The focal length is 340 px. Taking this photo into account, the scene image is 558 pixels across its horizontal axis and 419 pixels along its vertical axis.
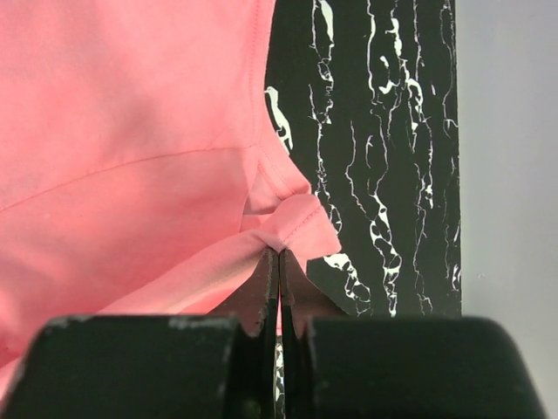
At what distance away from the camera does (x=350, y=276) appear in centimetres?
31.2

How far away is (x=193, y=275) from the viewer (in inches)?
7.12

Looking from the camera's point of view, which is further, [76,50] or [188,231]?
[188,231]

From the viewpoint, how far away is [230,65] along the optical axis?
201 mm

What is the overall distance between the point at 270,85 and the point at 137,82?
0.086 metres

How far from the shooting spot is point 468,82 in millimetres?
341

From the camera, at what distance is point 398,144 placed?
0.307 meters

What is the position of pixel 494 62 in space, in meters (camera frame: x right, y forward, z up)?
(0.216, 0.343, 0.153)

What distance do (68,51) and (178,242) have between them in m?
0.115

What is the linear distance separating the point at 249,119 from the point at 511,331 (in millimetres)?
465

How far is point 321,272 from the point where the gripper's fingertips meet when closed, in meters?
0.150

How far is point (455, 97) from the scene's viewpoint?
335 mm

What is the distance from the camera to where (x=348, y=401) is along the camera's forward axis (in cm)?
2.9

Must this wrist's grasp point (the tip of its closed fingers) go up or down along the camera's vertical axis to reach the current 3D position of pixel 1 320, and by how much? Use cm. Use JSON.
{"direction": "down", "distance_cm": 3.4}

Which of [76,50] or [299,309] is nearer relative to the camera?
[299,309]

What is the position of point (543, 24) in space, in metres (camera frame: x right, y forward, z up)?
(0.234, 0.303, 0.169)

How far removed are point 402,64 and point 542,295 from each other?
32.2 centimetres

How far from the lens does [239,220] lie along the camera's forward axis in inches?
9.09

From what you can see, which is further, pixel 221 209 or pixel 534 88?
pixel 534 88

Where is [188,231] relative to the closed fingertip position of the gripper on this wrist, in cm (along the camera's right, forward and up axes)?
(-5.7, 6.5, 0.8)

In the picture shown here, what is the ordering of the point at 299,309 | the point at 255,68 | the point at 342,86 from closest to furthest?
the point at 299,309
the point at 255,68
the point at 342,86

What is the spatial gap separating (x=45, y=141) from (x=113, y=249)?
0.065 metres

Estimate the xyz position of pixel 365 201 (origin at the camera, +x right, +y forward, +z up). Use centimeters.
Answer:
(7.3, 30.1, 1.1)

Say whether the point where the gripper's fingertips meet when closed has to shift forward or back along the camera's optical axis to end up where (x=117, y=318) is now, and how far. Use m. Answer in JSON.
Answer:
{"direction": "back", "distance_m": 0.115}

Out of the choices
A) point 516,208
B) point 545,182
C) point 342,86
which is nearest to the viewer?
point 342,86

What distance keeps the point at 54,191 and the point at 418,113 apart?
0.291m

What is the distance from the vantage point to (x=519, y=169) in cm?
36.2
